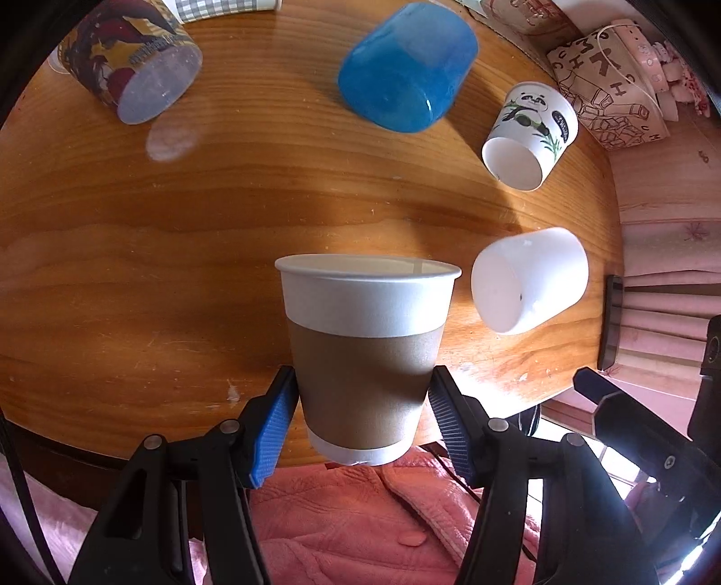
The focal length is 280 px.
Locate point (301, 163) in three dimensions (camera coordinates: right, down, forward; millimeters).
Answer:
(-34, -78, 140)

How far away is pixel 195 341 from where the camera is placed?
12.6cm

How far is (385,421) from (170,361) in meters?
0.115

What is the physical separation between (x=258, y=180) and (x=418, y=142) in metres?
0.109

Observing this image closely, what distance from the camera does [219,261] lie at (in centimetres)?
12.9

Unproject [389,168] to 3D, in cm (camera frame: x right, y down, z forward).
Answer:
(1.7, -8.3, 15.9)

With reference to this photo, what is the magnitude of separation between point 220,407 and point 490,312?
175 millimetres

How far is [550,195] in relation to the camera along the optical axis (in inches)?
8.92

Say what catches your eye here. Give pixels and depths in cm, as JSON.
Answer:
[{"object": "brown-sleeved paper cup", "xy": [366, 356], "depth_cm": 8.3}, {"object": "tabletop", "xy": [135, 252], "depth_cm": 11.0}, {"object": "white cup", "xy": [530, 288], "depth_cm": 13.8}]

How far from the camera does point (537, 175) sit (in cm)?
15.5

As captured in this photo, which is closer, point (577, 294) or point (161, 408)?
point (161, 408)

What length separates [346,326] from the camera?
0.080 m

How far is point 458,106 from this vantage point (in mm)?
178

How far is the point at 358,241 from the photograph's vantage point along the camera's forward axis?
15.5 cm

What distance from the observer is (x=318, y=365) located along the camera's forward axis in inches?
3.49

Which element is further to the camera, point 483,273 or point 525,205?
point 525,205

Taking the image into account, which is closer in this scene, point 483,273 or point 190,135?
point 190,135

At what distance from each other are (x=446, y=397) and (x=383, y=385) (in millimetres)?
25
